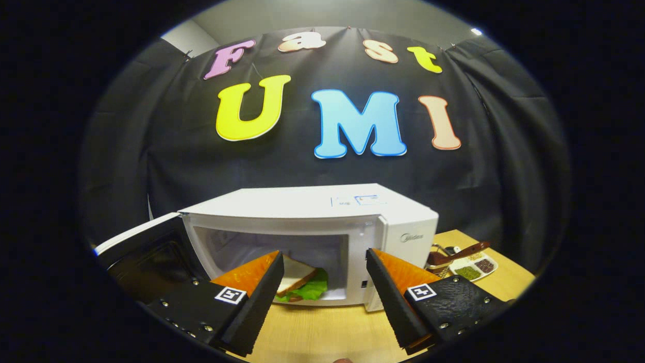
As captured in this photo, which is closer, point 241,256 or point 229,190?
point 241,256

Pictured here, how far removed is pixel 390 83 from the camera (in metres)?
0.548

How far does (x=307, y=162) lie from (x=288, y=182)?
4.02 inches

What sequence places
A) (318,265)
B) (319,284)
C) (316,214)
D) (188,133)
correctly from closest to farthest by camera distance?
(316,214)
(319,284)
(318,265)
(188,133)

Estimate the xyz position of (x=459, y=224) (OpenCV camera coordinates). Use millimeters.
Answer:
(614, 216, 529)

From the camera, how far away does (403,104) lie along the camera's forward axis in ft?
1.800

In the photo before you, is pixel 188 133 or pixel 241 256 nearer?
pixel 241 256

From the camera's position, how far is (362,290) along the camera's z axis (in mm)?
226

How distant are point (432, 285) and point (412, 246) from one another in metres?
0.135

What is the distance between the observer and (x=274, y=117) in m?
0.538

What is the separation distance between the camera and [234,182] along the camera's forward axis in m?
0.553

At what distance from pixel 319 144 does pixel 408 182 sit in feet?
1.185

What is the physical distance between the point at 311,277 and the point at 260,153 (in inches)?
18.59

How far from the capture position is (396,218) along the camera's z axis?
0.605ft

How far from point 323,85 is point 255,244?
2.217ft

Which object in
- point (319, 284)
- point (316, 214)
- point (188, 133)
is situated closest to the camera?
point (316, 214)

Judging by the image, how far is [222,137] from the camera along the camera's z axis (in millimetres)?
541

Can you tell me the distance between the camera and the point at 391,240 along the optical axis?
0.593ft

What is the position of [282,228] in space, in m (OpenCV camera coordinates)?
(-0.052, 0.069, 0.200)

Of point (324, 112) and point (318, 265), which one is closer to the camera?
point (318, 265)

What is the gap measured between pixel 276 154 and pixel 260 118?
17.3cm

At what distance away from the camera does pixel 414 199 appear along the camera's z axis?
551 mm

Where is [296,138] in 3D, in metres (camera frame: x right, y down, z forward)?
(-0.092, -0.171, 0.553)
